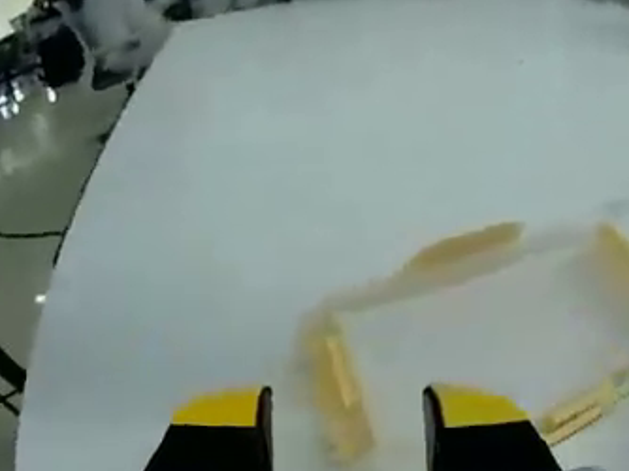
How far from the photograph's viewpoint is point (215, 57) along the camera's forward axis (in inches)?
21.75

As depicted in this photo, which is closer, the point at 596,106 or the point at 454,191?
the point at 454,191

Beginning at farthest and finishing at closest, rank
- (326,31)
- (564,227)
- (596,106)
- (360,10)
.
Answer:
1. (360,10)
2. (326,31)
3. (596,106)
4. (564,227)

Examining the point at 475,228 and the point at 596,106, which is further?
the point at 596,106

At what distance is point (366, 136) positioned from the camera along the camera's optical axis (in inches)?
12.54

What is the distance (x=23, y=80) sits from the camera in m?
3.257

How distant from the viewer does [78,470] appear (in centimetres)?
14.3

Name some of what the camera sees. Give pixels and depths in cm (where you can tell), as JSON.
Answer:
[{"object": "clear plastic food container", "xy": [486, 351]}, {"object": "white table", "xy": [354, 144], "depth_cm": 31.3}]

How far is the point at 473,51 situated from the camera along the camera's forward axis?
1.530ft

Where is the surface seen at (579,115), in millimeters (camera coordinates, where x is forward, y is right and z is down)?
(315, 259, -113)

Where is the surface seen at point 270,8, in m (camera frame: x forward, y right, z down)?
(0.840, -0.115, -0.538)

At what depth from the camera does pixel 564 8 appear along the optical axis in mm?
742

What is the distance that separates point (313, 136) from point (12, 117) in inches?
169.08

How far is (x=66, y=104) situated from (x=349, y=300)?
12.668ft

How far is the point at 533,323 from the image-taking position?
172 millimetres

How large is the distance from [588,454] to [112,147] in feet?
1.481

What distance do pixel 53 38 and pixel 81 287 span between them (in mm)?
4059

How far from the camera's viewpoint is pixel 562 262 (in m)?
0.195
